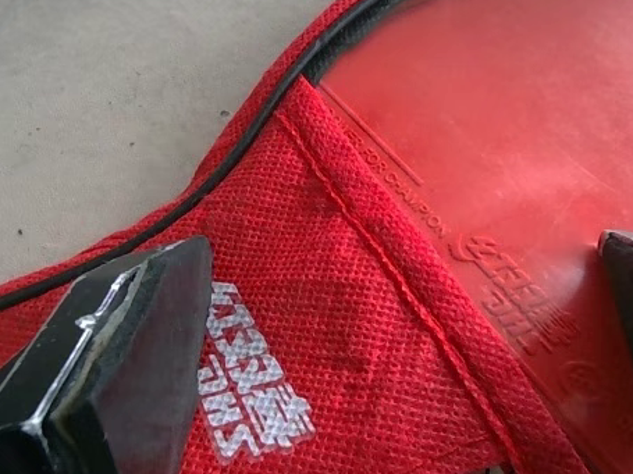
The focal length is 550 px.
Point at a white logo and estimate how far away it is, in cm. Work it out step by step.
Position in the image: (244, 387)
Endpoints: (217, 283), (268, 450)
Size in pixels = sqrt((268 - 217)^2 + (450 - 283)^2) = 175 px
Real size ≈ 3.0 cm
Depth = focal length * real size / size in pixels = 550 * 3.0 / 175 = 9.4 cm
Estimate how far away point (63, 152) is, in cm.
12.7
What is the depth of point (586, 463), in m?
0.085
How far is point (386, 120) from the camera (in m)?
0.113
